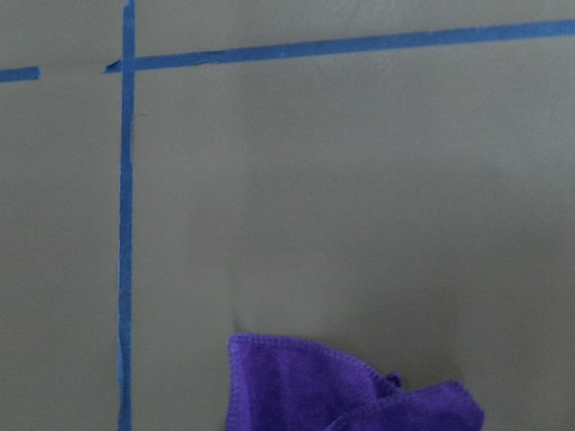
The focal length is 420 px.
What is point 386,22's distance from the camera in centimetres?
27.3

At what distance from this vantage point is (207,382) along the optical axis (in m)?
0.277

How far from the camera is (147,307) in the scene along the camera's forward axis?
28.7cm

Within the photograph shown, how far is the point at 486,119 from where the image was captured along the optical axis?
0.261m

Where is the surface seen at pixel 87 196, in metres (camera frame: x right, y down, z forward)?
(-0.144, -0.013, 0.298)

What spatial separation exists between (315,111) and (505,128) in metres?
0.119

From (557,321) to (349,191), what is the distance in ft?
0.482

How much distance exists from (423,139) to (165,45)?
0.191 metres

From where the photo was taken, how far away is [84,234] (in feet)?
0.973

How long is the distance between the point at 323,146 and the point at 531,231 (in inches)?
5.44

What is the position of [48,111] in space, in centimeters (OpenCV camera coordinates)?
(-17.7, -7.6, 30.6)

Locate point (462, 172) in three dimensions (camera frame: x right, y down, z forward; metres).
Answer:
(0.109, -0.026, 0.261)

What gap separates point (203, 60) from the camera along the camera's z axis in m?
0.290

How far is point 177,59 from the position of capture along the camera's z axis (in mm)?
293

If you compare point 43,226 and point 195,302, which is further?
point 43,226

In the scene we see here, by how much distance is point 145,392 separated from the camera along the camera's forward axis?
28.3 cm

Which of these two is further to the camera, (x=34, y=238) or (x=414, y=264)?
(x=34, y=238)

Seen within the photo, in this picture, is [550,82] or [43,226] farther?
[43,226]

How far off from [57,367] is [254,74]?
0.816 feet

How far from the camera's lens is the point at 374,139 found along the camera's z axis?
270mm
